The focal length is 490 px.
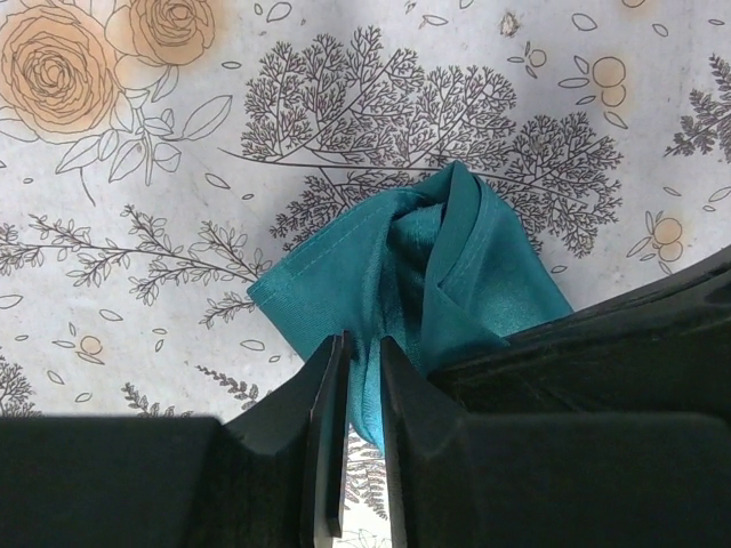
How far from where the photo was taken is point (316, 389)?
0.320 feet

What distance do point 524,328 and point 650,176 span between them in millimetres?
69

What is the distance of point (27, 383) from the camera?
0.180 m

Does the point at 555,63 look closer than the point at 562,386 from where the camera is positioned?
No

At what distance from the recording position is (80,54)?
155 mm

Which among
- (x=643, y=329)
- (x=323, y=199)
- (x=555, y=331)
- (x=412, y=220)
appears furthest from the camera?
(x=323, y=199)

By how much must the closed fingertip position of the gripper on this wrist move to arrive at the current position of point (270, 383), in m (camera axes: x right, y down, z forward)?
(-0.034, 0.020, 0.034)

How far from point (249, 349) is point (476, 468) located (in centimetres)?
15.6

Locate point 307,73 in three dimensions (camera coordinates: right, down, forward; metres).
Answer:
(-0.019, -0.064, 0.158)

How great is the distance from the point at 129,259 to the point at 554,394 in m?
0.142

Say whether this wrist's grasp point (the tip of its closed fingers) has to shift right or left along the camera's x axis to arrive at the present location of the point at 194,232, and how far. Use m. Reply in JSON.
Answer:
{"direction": "left", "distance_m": 0.057}

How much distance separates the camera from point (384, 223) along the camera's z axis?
0.140 metres

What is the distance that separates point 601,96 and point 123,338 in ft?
0.609

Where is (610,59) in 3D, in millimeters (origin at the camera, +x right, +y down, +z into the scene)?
(80, -70, 160)

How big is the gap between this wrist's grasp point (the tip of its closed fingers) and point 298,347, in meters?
0.022

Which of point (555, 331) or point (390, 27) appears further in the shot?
point (390, 27)

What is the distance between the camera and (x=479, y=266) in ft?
0.474

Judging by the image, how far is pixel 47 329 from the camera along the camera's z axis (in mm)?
175

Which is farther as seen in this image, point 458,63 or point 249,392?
point 249,392

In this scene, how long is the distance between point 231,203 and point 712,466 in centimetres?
15.6

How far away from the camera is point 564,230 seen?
0.566 ft

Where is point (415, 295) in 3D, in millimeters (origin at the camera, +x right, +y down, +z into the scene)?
(14, 6, 143)

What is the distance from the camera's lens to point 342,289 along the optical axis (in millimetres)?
146

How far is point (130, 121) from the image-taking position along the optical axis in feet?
0.524

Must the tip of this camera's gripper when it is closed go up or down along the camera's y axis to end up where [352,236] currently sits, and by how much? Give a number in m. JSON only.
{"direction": "up", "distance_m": 0.031}

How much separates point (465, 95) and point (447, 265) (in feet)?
0.206

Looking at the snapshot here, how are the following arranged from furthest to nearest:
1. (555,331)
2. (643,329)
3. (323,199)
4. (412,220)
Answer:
(323,199) → (412,220) → (555,331) → (643,329)
